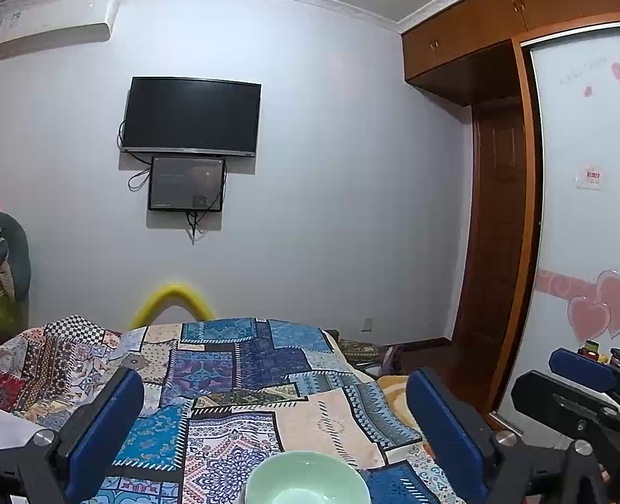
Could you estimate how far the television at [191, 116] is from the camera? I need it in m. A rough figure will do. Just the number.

1.5

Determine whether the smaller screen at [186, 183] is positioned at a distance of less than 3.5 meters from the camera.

Yes.

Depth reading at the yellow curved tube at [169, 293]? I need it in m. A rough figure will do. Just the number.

1.6

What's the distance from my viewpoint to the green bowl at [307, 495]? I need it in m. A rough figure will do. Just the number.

0.3

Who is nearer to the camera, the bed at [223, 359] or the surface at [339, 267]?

bed at [223, 359]

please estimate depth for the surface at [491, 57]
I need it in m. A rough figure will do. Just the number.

1.4

